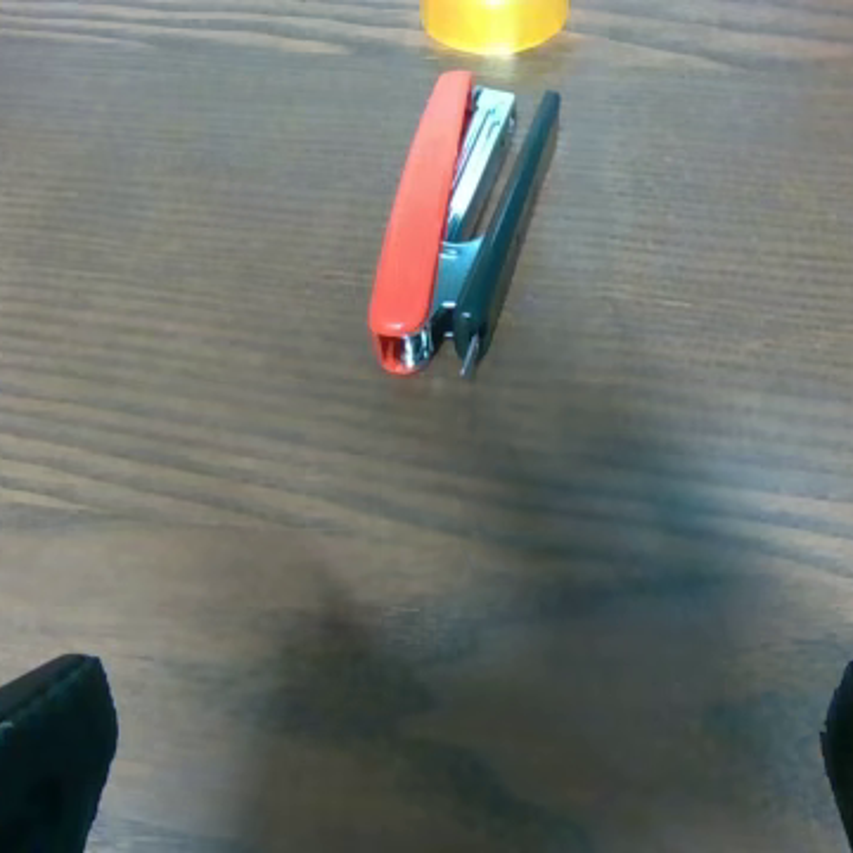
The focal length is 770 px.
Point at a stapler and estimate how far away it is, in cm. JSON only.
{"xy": [444, 268], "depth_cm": 20.4}
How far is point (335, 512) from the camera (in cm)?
19.2
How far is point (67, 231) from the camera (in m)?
0.241
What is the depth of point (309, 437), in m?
0.202
